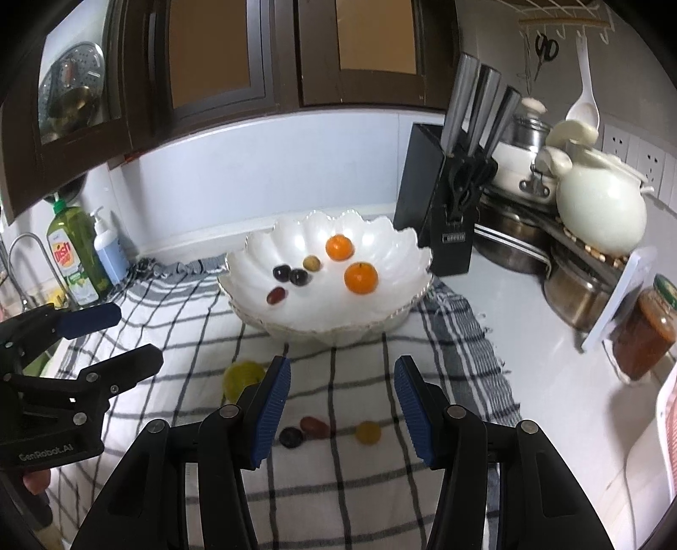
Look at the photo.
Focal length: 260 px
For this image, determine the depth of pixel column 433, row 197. 32.6 centimeters
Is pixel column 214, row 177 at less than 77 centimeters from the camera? yes
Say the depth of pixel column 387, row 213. 50.8 centimeters
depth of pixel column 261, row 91 43.3 centimeters
